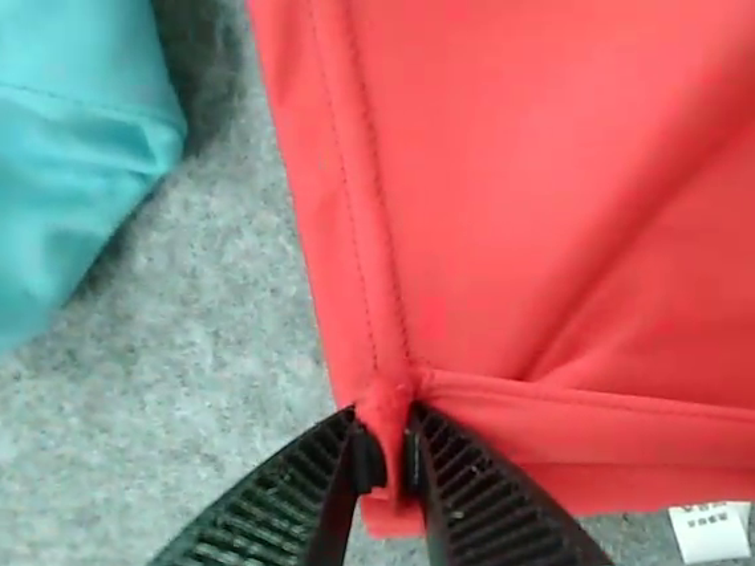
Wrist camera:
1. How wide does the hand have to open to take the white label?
1.5 cm
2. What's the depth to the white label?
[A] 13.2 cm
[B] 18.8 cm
A
